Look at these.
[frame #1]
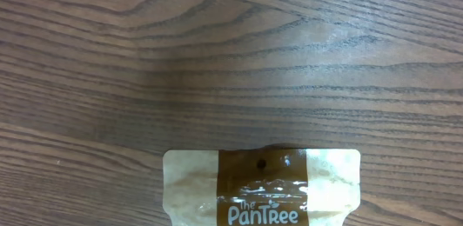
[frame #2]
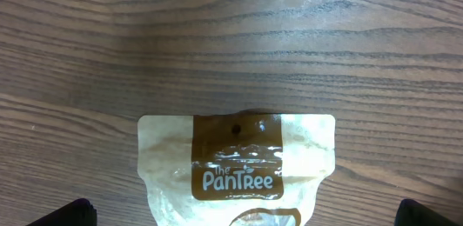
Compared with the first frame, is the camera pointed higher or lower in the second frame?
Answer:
Lower.
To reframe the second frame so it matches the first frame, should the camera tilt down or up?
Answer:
Up.
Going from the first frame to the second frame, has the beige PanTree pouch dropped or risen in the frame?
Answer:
Risen.
